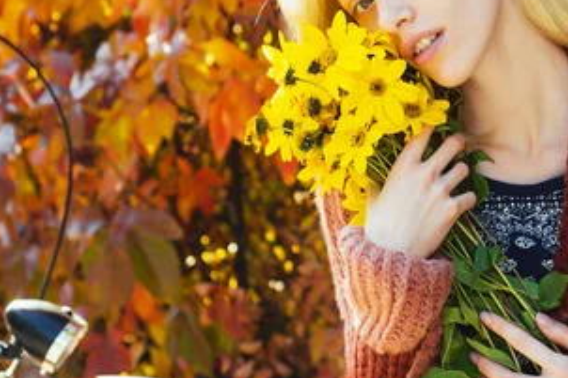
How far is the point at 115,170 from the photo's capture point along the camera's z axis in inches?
116

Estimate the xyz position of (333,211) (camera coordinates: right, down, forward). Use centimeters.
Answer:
(6, 3, 199)

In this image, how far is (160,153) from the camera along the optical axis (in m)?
3.22

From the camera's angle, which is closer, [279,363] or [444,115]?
[444,115]

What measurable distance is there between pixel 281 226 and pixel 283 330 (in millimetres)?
227

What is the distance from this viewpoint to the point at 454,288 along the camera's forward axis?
1.80 metres

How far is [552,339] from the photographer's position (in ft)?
5.72

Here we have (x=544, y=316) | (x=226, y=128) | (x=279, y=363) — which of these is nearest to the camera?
(x=544, y=316)

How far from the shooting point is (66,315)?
6.98ft

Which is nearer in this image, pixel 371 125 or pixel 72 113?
pixel 371 125

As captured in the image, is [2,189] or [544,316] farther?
[2,189]

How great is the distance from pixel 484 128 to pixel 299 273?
1386 mm

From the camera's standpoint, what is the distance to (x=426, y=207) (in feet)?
5.82

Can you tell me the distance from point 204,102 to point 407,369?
1.04m

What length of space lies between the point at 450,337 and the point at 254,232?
164cm

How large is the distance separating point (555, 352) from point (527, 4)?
44cm

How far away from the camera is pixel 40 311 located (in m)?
2.12

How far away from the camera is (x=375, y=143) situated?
1.81 metres

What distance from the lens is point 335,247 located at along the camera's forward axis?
2000 mm

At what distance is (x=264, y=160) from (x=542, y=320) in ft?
5.27

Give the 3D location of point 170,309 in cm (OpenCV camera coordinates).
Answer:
(-23, 24, 314)

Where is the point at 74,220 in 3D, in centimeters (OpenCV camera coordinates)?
(-41, 6, 301)

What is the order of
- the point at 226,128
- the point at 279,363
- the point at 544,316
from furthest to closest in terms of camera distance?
the point at 279,363
the point at 226,128
the point at 544,316
